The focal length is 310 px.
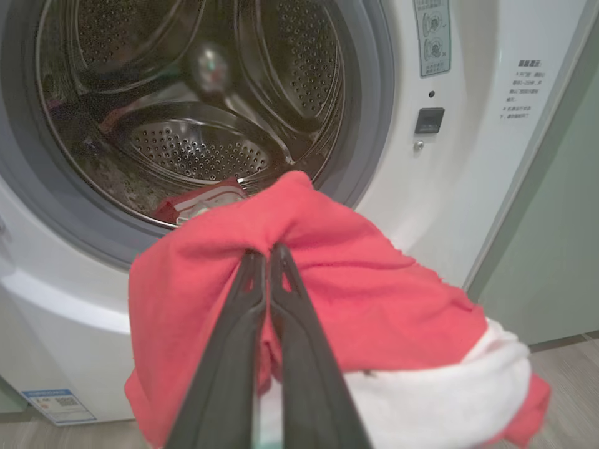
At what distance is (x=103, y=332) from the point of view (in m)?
0.339

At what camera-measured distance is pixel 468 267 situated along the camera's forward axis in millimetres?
382

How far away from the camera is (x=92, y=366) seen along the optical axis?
37.8 cm

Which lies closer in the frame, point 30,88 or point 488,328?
point 488,328

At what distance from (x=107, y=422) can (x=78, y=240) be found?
422 mm

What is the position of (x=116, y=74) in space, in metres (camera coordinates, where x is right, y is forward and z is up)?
(-0.317, 0.499, 0.262)

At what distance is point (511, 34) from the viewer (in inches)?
8.78

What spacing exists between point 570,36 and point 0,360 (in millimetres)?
669

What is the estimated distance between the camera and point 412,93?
0.842 ft

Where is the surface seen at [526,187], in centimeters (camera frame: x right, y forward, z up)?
(23.4, 32.7, 3.8)

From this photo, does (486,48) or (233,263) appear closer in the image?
(233,263)

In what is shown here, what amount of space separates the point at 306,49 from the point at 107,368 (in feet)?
1.946

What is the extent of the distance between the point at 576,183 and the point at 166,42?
0.598m

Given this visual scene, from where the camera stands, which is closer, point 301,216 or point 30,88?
point 301,216

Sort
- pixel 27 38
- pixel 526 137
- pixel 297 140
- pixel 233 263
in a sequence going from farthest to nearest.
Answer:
pixel 297 140 > pixel 526 137 > pixel 27 38 > pixel 233 263

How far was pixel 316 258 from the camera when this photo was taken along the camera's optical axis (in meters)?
0.111

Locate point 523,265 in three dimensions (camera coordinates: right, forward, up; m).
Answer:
(0.285, 0.407, -0.052)

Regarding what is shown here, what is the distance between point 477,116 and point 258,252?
0.253 meters

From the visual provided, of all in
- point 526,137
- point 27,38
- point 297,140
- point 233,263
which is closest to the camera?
point 233,263

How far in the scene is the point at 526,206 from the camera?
34.5 centimetres

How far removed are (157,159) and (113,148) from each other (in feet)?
0.269

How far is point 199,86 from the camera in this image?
53.5cm

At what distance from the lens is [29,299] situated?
0.292m
